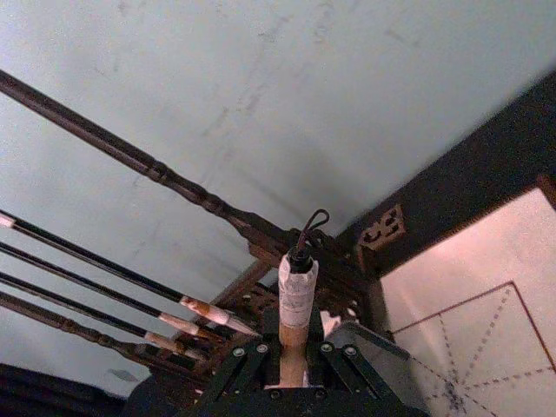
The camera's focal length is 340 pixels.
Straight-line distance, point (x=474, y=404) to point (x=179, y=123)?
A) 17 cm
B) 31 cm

B)

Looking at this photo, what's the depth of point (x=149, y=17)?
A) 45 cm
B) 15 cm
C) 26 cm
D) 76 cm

C)

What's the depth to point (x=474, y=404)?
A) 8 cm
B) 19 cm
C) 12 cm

B)

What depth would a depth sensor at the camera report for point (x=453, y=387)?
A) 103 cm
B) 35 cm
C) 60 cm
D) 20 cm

D)

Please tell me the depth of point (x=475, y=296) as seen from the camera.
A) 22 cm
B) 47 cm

A)

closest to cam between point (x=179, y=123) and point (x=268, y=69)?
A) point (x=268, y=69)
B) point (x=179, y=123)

A)

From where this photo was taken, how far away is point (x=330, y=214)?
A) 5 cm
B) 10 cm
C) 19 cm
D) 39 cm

D)

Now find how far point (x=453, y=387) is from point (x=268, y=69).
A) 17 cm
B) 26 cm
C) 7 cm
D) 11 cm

B)

